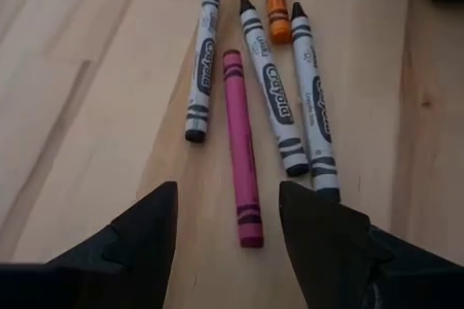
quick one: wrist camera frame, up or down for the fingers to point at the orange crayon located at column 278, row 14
up
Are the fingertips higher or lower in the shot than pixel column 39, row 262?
higher
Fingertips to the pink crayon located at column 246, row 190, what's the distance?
approx. 1.4 centimetres
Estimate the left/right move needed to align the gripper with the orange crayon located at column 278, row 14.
right: 2.3 centimetres
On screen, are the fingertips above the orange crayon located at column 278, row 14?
no
